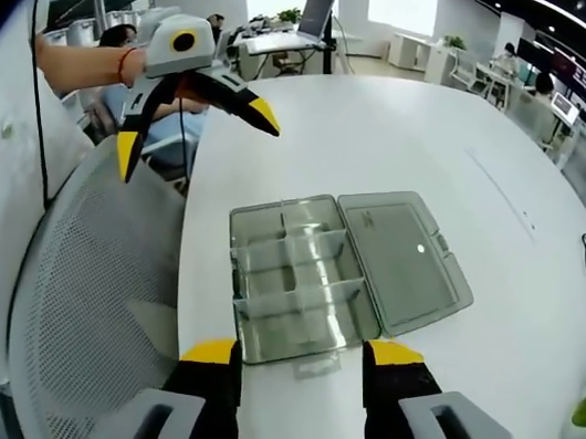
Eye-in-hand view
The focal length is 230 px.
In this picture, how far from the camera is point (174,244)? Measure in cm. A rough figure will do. roughly 30 cm
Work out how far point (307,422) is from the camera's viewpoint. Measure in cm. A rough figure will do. roughly 15 cm
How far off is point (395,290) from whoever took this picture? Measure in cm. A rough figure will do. roughly 20 cm
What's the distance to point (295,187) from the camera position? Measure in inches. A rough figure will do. roughly 13 in
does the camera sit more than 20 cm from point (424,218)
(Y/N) Y
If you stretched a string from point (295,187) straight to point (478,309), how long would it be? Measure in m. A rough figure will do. roughly 0.30 m
